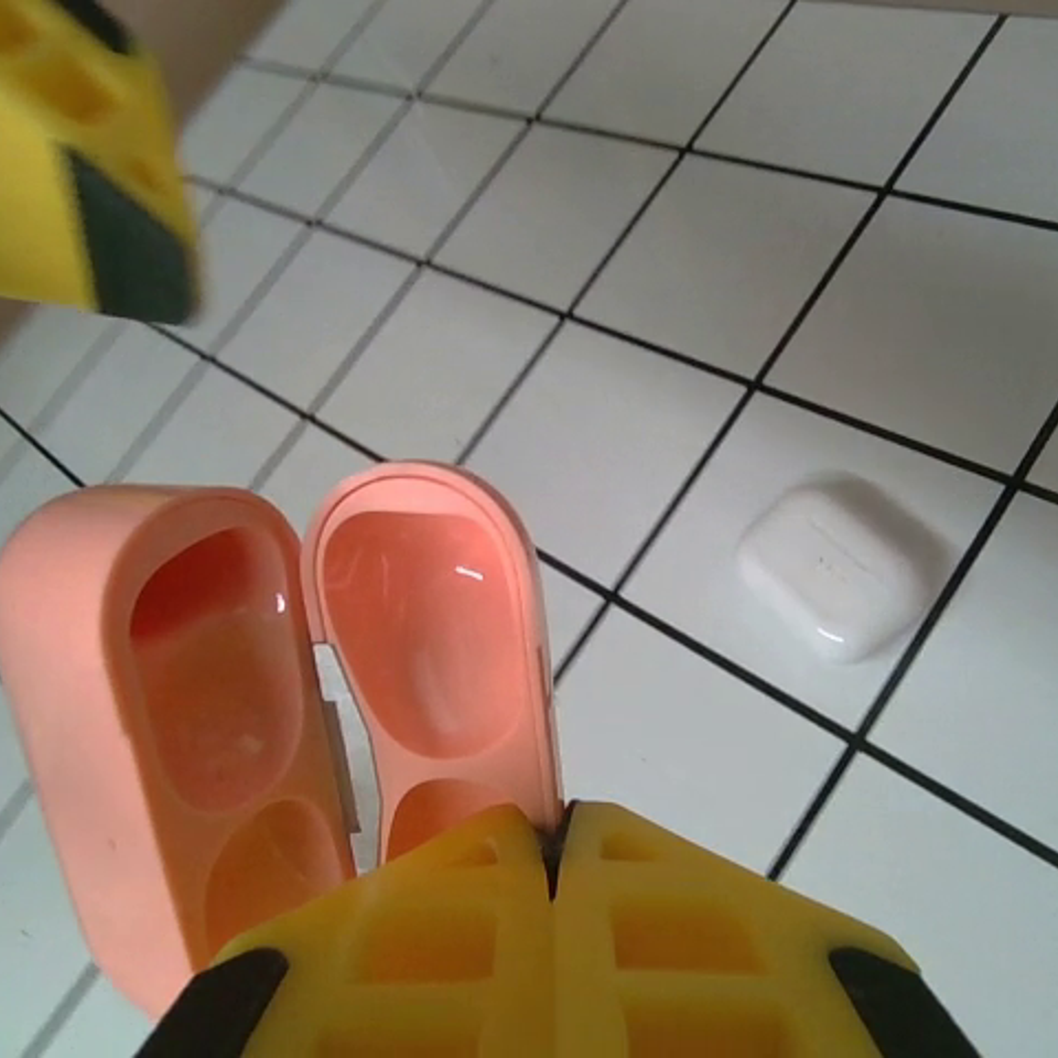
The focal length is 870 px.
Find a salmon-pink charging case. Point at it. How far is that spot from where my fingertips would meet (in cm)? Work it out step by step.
Where the fingertips would meet: pixel (554, 859), depth ≈ 9.3 cm
Salmon-pink charging case: pixel (179, 649), depth ≈ 8.1 cm
Forward = object depth - fingertip depth = 8.1 - 9.3 = -1.2 cm
Right of the fingertips ≈ -3.5 cm
Down from the fingertips ≈ -2.4 cm
Total distance = √(forward² + right² + down²) = √((-1.2)² + (-3.5)² + (-2.4)²) = 4.4 cm
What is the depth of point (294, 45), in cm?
60.9
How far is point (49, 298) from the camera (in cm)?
14.0
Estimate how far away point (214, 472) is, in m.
0.450
